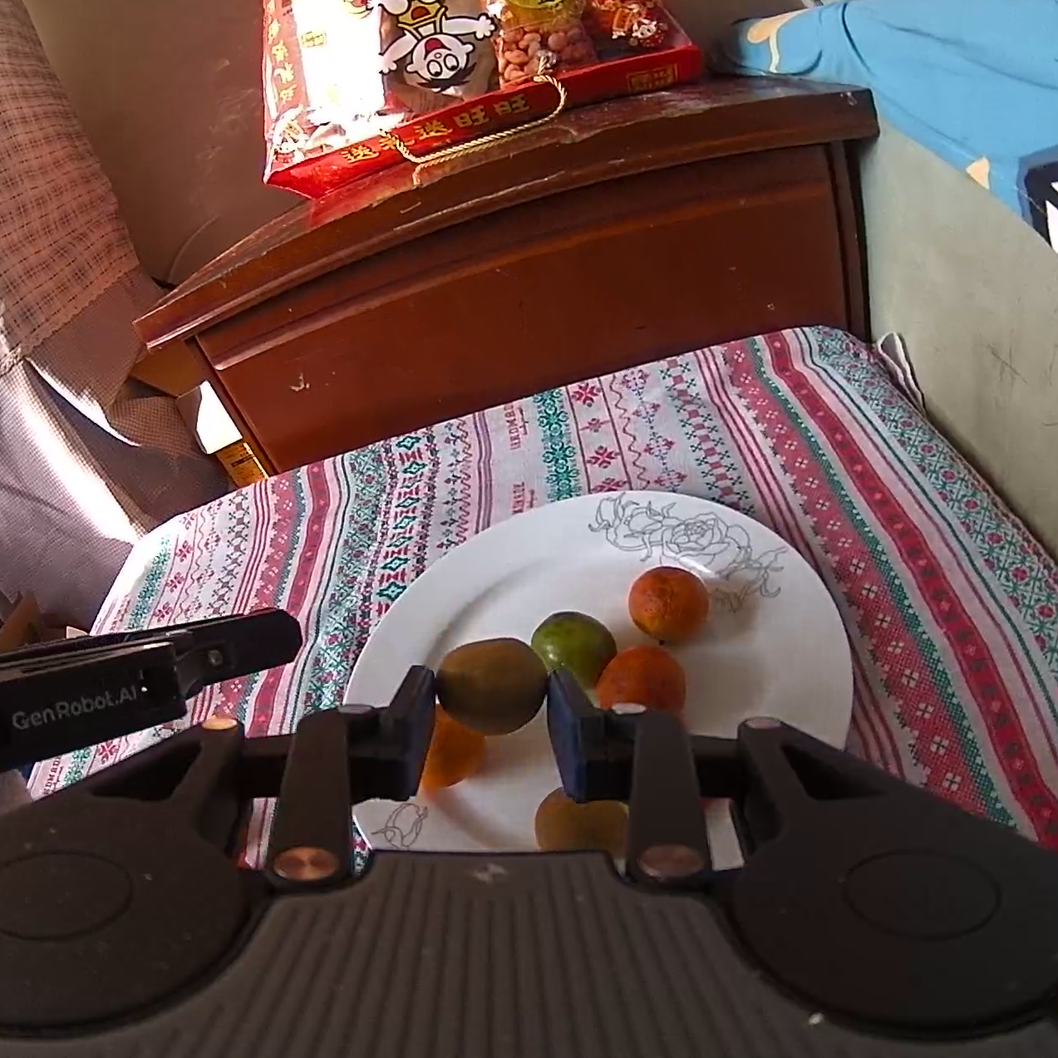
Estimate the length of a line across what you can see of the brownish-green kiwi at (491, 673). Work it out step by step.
Actual size ≈ 2.2 cm
Opposite edges: (487, 640), (499, 734)
Apparent size = √((499 − 487)² + (734 − 640)²) = 95 px
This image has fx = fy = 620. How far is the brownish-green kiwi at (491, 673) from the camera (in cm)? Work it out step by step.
Distance from the camera = focal length × actual size / apparent size = 620 × 2.2 / 95 = 14.4 cm
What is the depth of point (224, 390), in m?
0.43
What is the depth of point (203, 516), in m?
0.44
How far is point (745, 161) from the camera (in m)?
0.28
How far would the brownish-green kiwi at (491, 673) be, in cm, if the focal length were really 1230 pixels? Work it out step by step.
Distance from the camera = focal length × actual size / apparent size = 1230 × 2.2 / 95 = 28.5 cm
